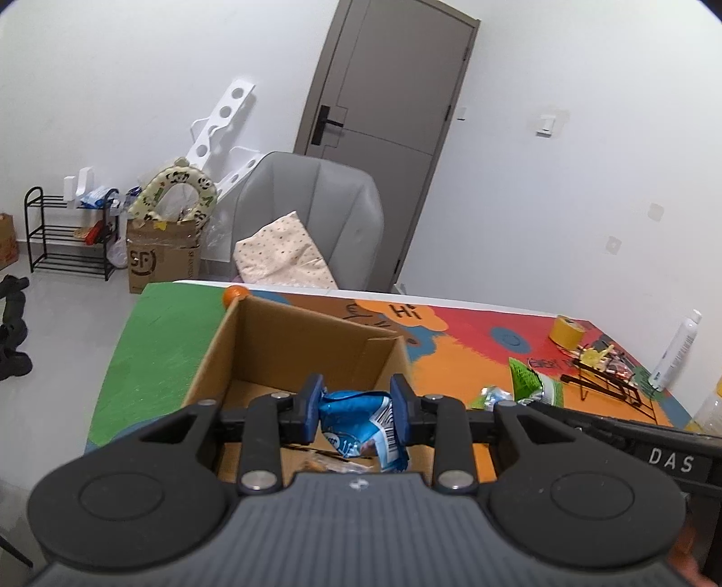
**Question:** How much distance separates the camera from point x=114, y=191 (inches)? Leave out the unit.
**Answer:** 54.8

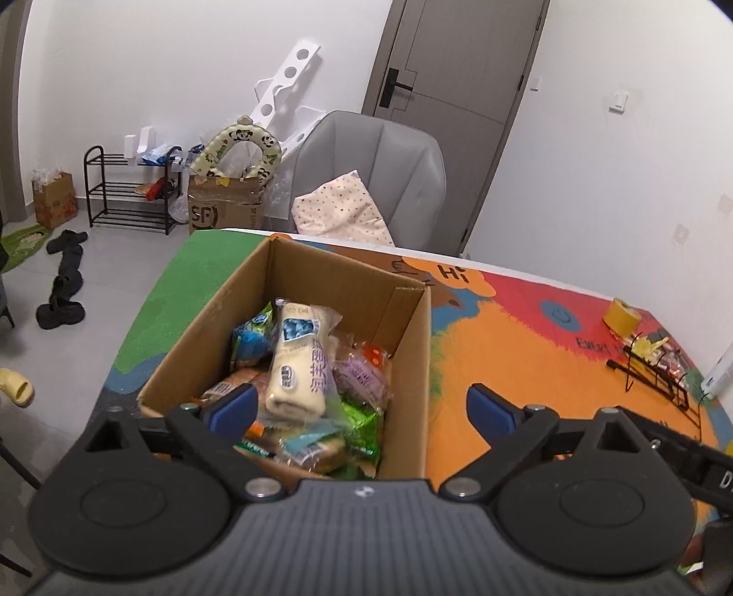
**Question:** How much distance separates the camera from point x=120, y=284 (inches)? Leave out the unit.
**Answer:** 54.0

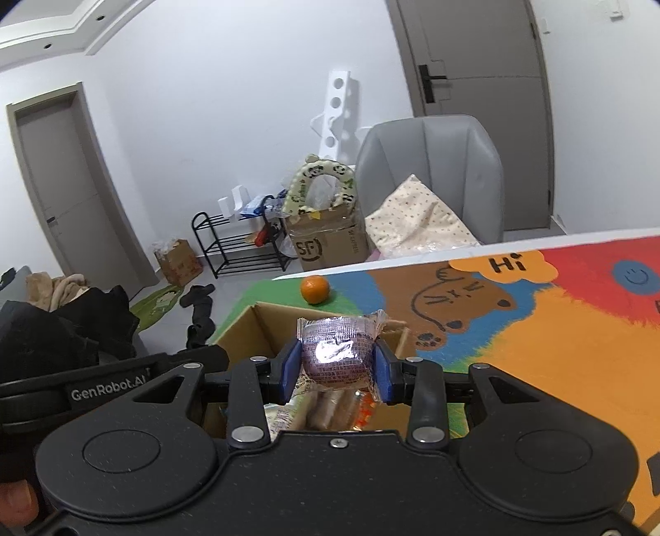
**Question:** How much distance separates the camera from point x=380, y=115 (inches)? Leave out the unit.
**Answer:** 64.9

